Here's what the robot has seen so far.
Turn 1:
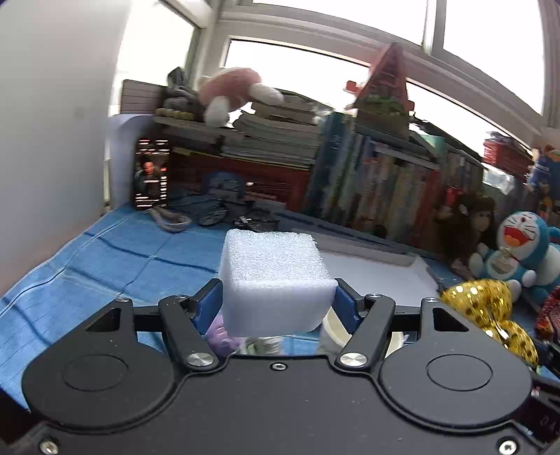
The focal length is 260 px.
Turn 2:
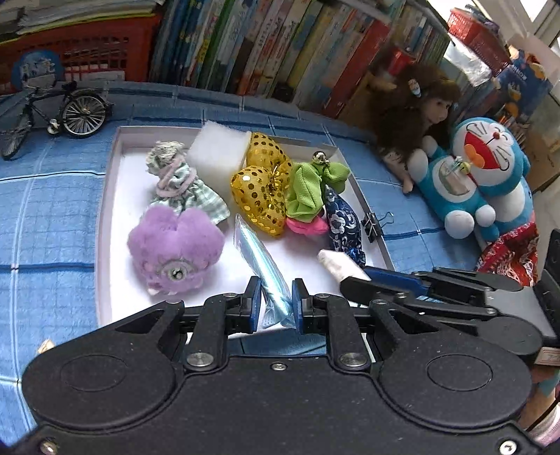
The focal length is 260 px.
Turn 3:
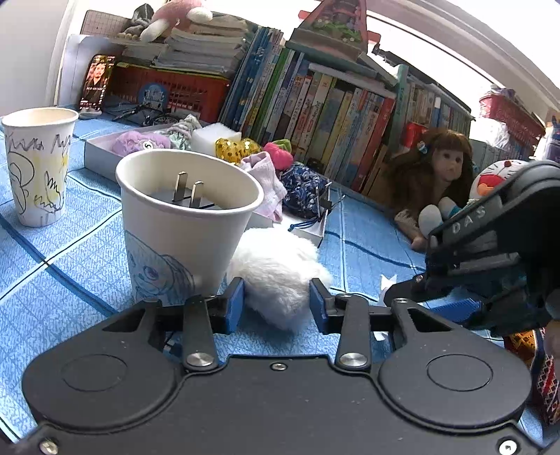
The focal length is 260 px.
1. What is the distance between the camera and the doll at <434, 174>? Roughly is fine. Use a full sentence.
The doll at <434, 174> appears at a camera distance of 43 cm.
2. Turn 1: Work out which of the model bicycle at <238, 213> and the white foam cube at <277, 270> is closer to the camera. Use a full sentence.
In the comparison between the model bicycle at <238, 213> and the white foam cube at <277, 270>, the closer to the camera is the white foam cube.
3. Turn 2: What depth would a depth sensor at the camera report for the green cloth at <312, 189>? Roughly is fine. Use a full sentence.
The green cloth at <312, 189> sits 25 cm from the camera.
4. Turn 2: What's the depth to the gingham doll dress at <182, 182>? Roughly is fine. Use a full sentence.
The depth of the gingham doll dress at <182, 182> is 22 cm.
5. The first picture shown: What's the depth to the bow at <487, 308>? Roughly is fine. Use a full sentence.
The distance between the camera and the bow at <487, 308> comes out to 17 cm.
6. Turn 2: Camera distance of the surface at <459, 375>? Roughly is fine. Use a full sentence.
The z-distance from the camera to the surface at <459, 375> is 5 cm.
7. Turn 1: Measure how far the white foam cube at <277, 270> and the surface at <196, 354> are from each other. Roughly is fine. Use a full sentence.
The distance from the white foam cube at <277, 270> to the surface at <196, 354> is 8 cm.
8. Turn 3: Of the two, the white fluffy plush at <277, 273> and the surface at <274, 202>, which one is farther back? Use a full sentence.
For the white fluffy plush at <277, 273> versus the surface at <274, 202>, the deeper object is the surface at <274, 202>.
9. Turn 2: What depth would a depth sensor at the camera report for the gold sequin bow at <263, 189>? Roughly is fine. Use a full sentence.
Seen from the camera, the gold sequin bow at <263, 189> lies at a depth of 26 cm.
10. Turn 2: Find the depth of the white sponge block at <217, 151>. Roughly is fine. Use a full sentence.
The white sponge block at <217, 151> appears at a camera distance of 25 cm.
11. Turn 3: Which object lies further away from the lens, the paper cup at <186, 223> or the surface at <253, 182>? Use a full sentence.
Between the paper cup at <186, 223> and the surface at <253, 182>, the greater distance from the camera belongs to the surface at <253, 182>.
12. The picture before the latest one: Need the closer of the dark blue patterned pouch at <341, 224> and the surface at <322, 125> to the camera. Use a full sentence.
Looking at the dark blue patterned pouch at <341, 224> and the surface at <322, 125>, what sits nearer the lens is the dark blue patterned pouch at <341, 224>.
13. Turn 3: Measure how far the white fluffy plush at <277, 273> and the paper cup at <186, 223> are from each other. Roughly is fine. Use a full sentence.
The segment joining the white fluffy plush at <277, 273> and the paper cup at <186, 223> has a length of 6 cm.
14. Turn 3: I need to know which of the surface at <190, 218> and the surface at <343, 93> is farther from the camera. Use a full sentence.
Comparing the surface at <343, 93> and the surface at <190, 218>, the more distant object is the surface at <343, 93>.
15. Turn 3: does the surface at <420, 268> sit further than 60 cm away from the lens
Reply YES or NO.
NO
